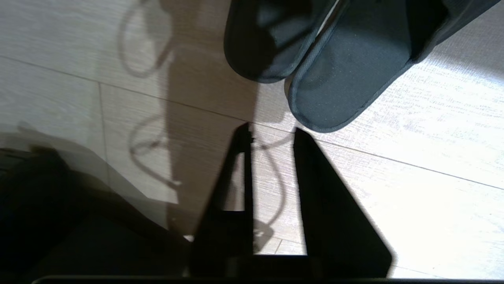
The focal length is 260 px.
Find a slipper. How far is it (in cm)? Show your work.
Position in the image: (272, 26)
Edge pixels: (224, 41), (313, 41)
Size in the image = 313 − 224 = 89 px
Actual size ≈ 8.4 cm
Distance from the camera = focal length × actual size / size in the image = 260 × 8.4 / 89 = 24.5 cm
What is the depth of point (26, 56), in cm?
28.4
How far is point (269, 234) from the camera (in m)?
0.42
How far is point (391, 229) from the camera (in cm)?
38.2
